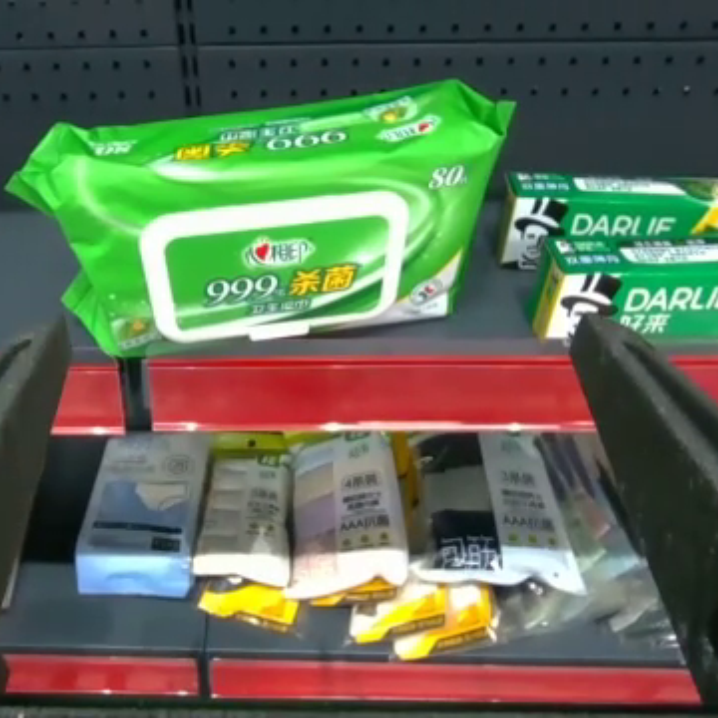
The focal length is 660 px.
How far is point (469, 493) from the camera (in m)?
0.671
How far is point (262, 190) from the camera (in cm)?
28.3
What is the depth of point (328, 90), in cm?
54.5
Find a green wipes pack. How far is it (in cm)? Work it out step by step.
Pixel: (272, 222)
Edge pixels: (71, 242), (481, 196)
Size in pixels = sqrt((481 - 71)**2 + (242 - 196)**2) = 413 px
True size ~ 18.8 cm
Distance from the camera = focal length * true size / size in pixels = 660 * 18.8 / 413 = 30.0 cm
